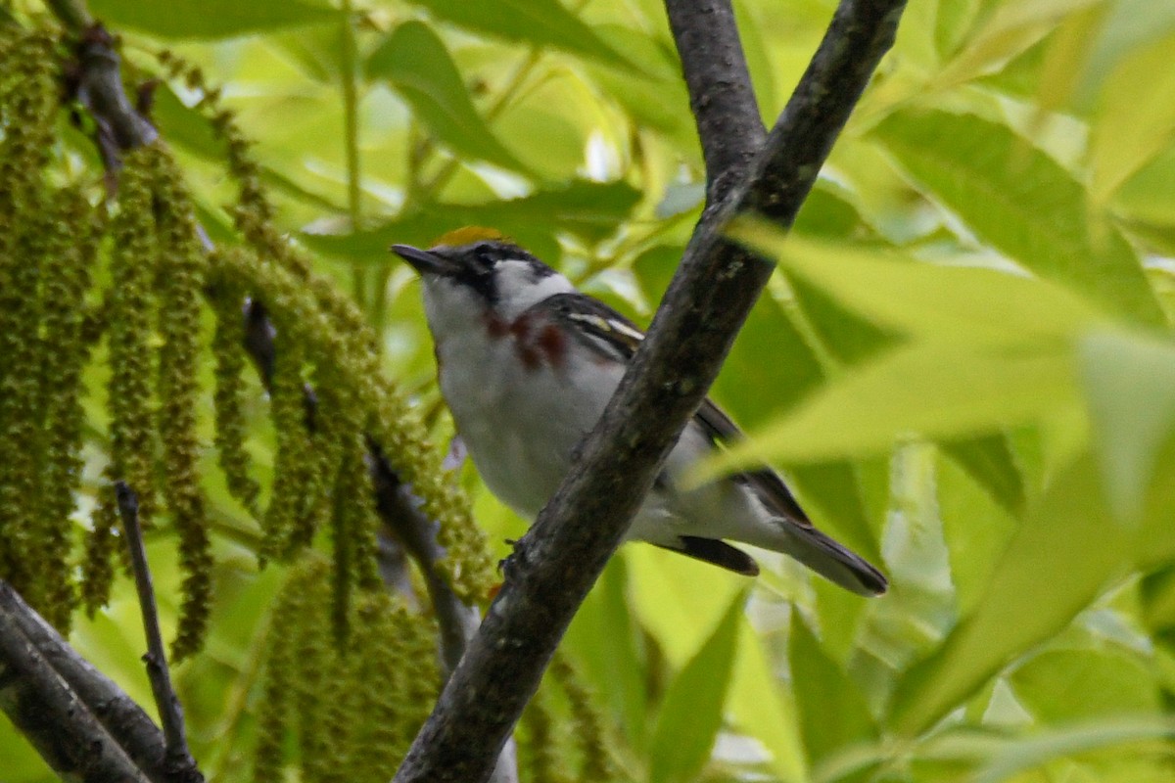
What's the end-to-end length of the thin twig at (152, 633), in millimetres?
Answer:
67 mm
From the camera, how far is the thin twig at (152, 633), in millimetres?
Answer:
462 mm
